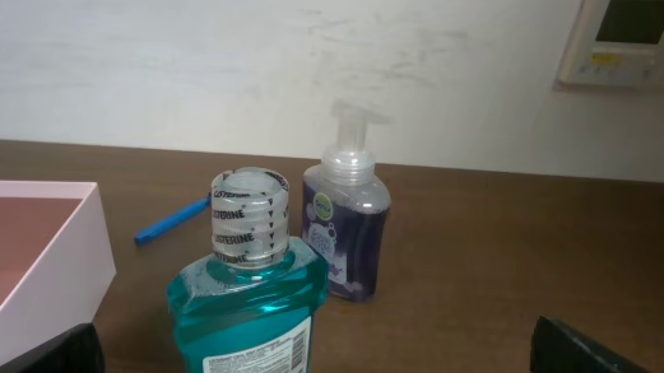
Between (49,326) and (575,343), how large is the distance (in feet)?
0.931

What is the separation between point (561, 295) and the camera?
1.288 feet

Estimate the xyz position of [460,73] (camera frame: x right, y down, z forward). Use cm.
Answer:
(17.4, -15.4, 58.0)

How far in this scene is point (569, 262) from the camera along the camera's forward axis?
17.31 inches

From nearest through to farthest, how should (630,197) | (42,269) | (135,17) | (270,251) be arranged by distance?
1. (270,251)
2. (42,269)
3. (135,17)
4. (630,197)

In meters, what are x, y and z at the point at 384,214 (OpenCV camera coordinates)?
(0.040, 0.022, 0.325)

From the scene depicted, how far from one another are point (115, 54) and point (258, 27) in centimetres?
20.3

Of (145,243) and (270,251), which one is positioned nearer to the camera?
(270,251)

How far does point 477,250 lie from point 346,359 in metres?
0.210

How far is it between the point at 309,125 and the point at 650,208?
0.470 metres

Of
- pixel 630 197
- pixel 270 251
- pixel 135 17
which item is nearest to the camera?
pixel 270 251

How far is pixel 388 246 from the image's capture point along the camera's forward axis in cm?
43.6

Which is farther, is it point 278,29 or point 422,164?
point 422,164

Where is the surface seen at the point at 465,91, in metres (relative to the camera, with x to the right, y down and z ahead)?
(0.184, -0.132, 0.591)

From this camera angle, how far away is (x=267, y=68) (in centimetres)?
56.8

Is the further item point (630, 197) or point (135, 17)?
point (630, 197)

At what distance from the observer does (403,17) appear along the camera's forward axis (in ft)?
1.786

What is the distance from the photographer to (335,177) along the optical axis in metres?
0.326

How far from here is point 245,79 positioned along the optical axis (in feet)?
1.883

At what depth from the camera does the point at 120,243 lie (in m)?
0.393

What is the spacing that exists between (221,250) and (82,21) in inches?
20.77

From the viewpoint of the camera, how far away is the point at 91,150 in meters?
0.580

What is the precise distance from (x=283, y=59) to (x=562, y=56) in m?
0.371
